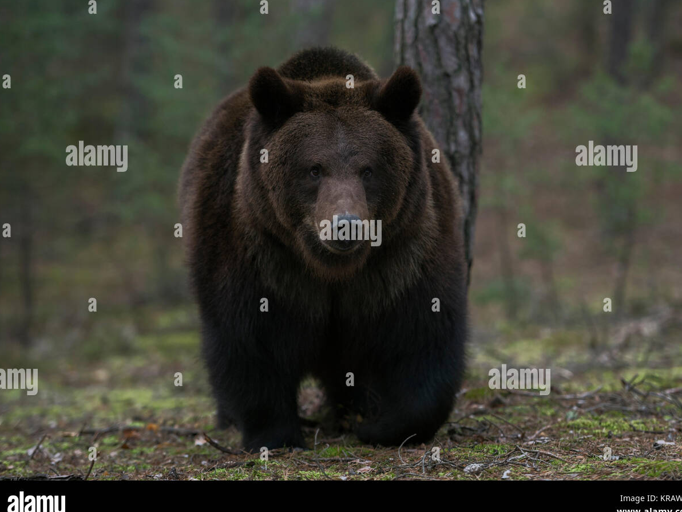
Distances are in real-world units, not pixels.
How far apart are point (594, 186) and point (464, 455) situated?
53.1 ft

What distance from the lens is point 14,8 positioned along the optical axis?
14802mm

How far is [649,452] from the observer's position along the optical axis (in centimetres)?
451

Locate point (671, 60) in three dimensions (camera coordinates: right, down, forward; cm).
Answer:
(1383, -817, 2946)

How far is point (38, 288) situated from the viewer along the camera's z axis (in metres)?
20.6

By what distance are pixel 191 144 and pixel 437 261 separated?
3165 mm

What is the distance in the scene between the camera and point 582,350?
943 cm

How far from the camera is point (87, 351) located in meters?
12.9

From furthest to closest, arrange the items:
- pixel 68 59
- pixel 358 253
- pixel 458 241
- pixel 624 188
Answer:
pixel 68 59
pixel 624 188
pixel 458 241
pixel 358 253

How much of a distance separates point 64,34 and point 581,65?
67.9 feet

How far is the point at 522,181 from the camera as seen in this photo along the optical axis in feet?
62.3

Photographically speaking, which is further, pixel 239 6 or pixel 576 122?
pixel 239 6

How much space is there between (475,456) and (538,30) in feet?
97.4

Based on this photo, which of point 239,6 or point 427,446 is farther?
point 239,6

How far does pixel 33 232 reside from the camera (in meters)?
18.2

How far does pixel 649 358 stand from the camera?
8.50 metres

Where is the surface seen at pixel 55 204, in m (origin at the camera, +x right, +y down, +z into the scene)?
(-7.65, -1.39, 19.13)

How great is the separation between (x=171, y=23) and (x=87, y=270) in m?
9.09

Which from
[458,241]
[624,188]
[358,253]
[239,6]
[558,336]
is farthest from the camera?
[239,6]

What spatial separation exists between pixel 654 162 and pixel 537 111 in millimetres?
2508

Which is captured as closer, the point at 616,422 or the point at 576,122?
the point at 616,422

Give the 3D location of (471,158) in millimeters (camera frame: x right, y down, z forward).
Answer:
(1280, -953, 6954)

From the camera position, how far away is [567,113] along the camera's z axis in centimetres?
1700
